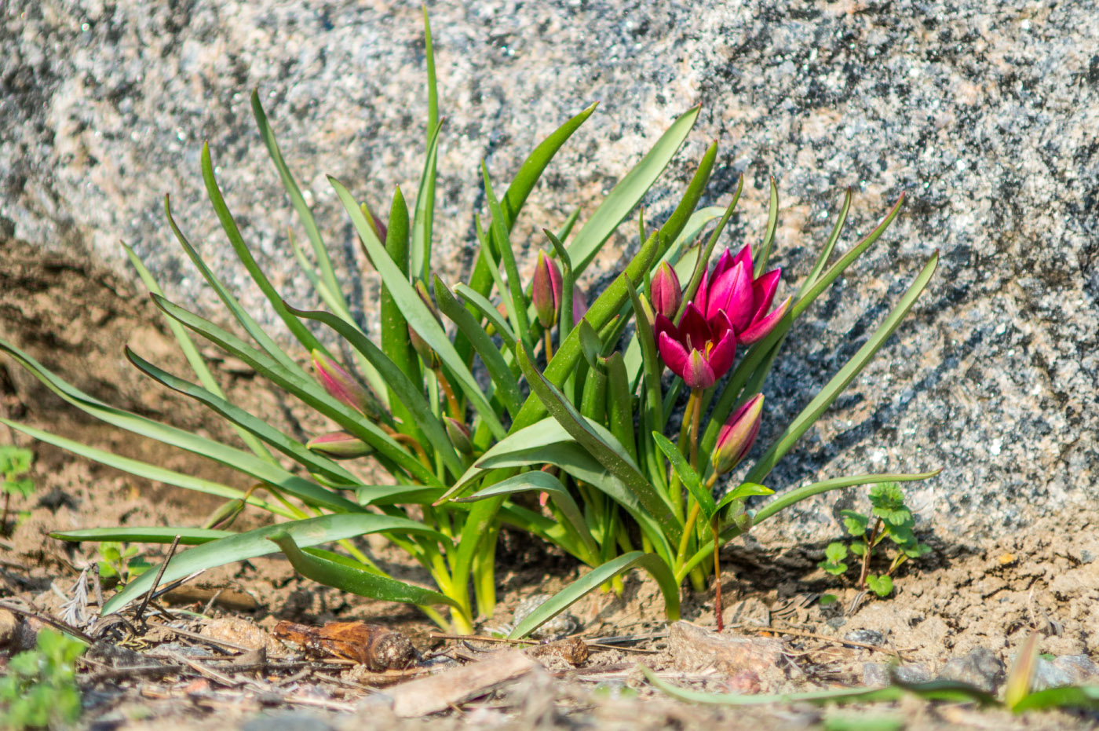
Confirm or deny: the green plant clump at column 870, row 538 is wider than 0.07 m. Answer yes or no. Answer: no
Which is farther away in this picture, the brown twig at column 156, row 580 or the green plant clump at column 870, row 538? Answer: The green plant clump is deeper.
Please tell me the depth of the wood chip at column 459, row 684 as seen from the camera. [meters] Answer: Roughly 0.276 m from the viewpoint.
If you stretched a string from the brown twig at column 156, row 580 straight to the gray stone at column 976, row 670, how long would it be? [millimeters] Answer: Roughly 247 mm in a straight line.
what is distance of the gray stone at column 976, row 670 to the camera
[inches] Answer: Around 11.6 in.
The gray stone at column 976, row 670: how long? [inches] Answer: Maybe 0.7 in.
